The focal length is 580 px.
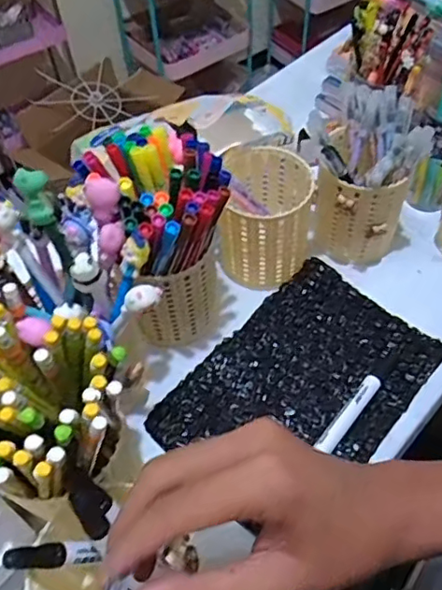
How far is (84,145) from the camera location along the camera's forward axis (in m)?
0.578

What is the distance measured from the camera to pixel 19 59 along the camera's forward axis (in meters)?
1.701

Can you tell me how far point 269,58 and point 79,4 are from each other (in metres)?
0.933

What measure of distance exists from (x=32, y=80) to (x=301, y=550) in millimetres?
1732

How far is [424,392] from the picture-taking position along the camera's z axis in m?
0.465

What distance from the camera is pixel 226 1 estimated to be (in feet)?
6.785

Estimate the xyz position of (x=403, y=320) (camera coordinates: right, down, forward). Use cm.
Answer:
(16.6, 2.3, 50.4)

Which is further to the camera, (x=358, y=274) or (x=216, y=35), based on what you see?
(x=216, y=35)

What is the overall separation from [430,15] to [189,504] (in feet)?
1.485

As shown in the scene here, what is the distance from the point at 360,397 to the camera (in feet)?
1.479

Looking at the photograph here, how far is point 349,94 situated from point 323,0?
6.742ft

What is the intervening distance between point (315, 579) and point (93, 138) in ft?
1.475

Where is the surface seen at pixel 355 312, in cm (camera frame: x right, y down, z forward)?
(12.5, 1.6, 51.2)

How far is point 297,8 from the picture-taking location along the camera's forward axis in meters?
2.227

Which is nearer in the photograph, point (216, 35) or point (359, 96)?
point (359, 96)

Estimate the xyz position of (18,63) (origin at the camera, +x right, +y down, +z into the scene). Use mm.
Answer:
(-555, -649, 1698)

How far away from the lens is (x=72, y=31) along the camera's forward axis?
1795mm

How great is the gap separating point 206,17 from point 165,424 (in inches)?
72.93

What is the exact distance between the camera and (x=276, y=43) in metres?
2.360

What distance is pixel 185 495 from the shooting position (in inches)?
10.01
